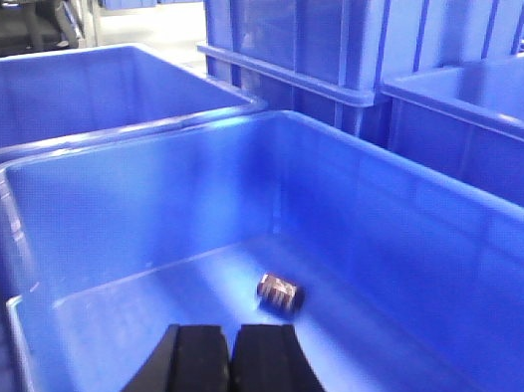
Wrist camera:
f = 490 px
Width across the small brown cylindrical capacitor at pixel (279, 294), please.
=> 3.1 cm
How long is the small brown cylindrical capacitor at pixel (279, 294)?
=> 4.8 cm
